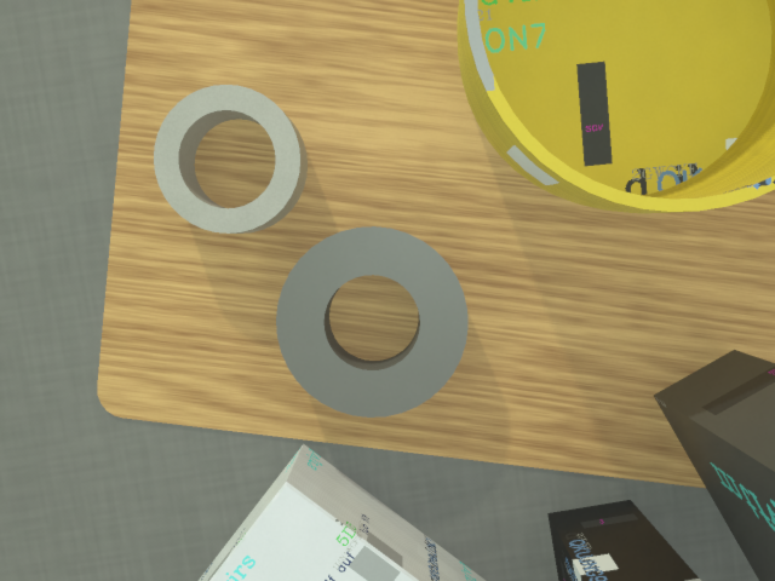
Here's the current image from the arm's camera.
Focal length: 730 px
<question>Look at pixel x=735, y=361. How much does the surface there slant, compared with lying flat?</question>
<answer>about 90 degrees</answer>
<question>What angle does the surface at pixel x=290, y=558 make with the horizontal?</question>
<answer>about 0 degrees</answer>
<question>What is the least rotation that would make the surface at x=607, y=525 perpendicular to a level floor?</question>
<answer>about 0 degrees</answer>
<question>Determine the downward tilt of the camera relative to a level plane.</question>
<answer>about 86 degrees</answer>
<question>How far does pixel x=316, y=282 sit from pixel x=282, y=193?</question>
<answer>about 31mm</answer>
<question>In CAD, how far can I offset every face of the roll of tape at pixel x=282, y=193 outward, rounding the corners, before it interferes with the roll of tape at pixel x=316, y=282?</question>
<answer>about 16mm</answer>
